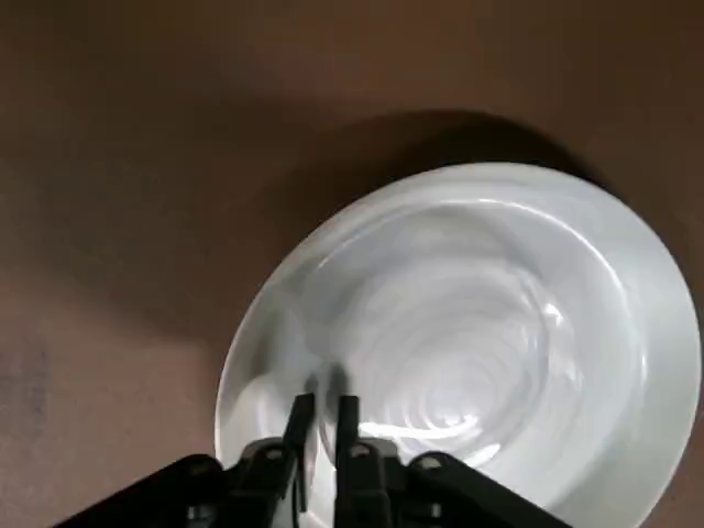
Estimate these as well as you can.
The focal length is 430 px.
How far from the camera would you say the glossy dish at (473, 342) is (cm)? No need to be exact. Around 16cm.
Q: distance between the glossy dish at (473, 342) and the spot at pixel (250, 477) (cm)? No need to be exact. Around 10cm.
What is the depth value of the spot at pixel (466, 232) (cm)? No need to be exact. Around 15cm.
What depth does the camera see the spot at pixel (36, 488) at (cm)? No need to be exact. Around 15cm.
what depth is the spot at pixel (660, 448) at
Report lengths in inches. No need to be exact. Around 7in.
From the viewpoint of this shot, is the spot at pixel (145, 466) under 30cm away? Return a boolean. True
